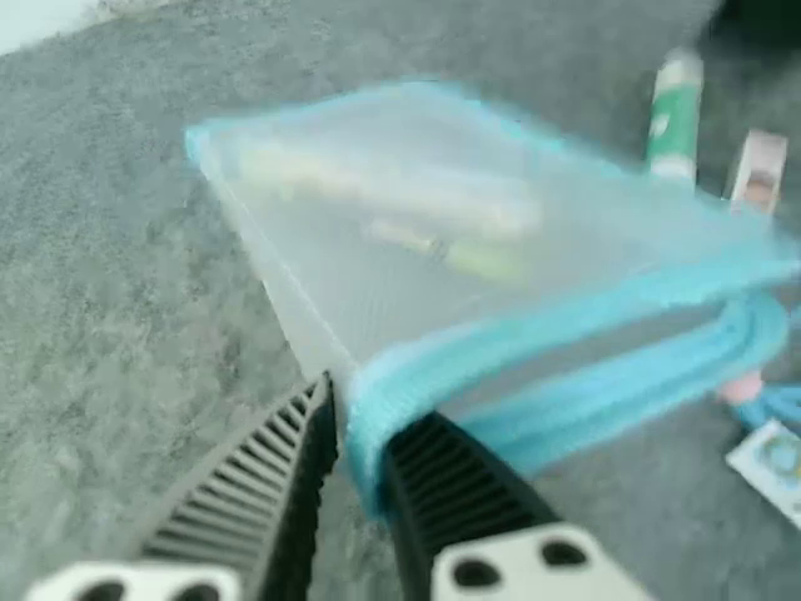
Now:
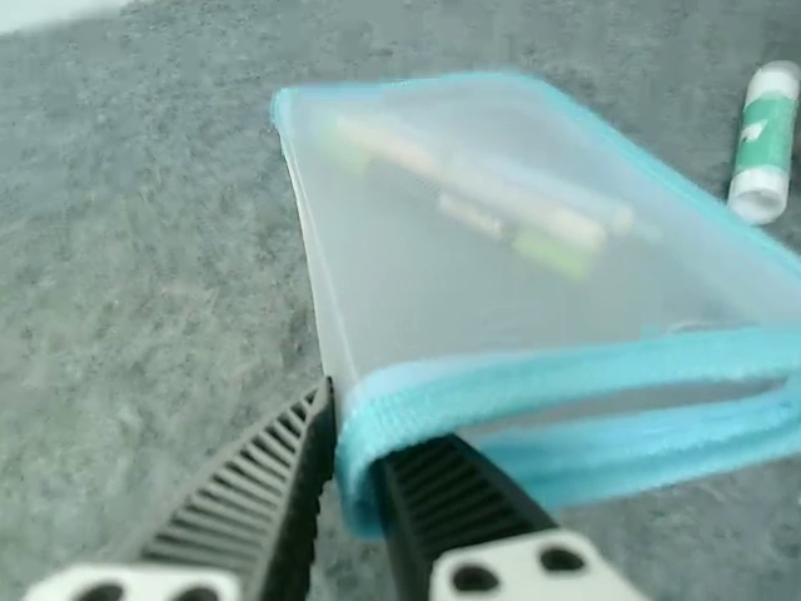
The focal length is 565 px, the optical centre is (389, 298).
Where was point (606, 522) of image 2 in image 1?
hidden
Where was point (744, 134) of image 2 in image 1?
[652, 130]
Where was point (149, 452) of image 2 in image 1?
[90, 492]
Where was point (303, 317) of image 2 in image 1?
[237, 344]
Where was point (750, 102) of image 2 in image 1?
[654, 94]
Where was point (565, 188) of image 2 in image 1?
[483, 193]
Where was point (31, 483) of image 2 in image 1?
out of view
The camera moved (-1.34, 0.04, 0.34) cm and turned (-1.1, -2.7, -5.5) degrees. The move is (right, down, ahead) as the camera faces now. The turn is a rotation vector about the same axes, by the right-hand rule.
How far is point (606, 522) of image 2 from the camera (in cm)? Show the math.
Match in image 1: hidden, so can't triangulate
Estimated depth ≈ 15.0 cm
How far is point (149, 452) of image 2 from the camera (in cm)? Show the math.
Match in image 1: (90, 492)
Lens distortion: small
With the camera's turn undone = (90, 492) rotated by (1.1, 2.7, 5.5) degrees = (109, 448)
Parallax in x = 109 - 149 = -40 px
Pixels from centre = 109 - 389 = -280 px
Depth = (focal length · move right - pixels from centre · move ahead) / parallax = (565 · (-1.34) - (-280) · 0.34) / (-40) = (-757.1 - (-95.2)) / (-40) = -661.9 / (-40) = 16.5 cm
